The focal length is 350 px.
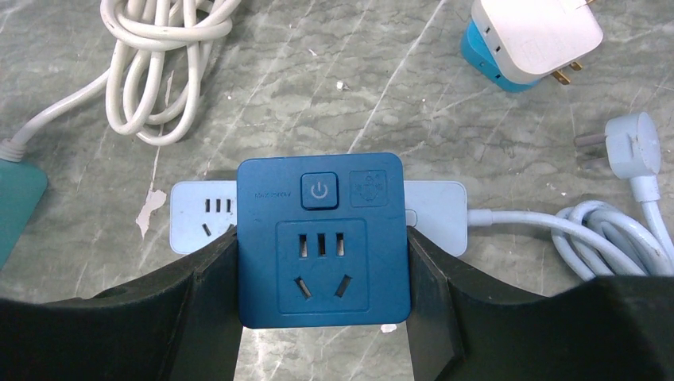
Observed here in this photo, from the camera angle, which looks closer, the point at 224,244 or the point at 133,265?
the point at 224,244

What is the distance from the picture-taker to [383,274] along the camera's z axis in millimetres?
114

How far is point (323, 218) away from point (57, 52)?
0.255 metres

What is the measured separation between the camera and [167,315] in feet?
0.232

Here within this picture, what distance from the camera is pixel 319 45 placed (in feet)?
0.763

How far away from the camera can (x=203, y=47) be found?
21.8 centimetres

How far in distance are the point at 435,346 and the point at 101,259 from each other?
23.6cm

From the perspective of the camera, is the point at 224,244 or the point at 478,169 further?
the point at 478,169

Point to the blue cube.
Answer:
(322, 240)

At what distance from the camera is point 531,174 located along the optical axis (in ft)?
0.729

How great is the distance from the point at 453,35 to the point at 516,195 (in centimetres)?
11.4

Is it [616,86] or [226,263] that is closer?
[226,263]

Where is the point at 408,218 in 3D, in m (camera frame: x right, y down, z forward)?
(0.037, 0.017, 0.195)

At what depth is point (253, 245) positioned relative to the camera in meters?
0.116

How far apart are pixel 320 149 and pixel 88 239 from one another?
0.171 meters

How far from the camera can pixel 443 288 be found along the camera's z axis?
0.086 metres

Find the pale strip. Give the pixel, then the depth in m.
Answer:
(202, 215), 0.203 m

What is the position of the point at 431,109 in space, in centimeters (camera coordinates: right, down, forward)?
(5.9, -5.2, 22.7)

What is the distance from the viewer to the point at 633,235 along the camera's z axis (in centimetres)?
18.5
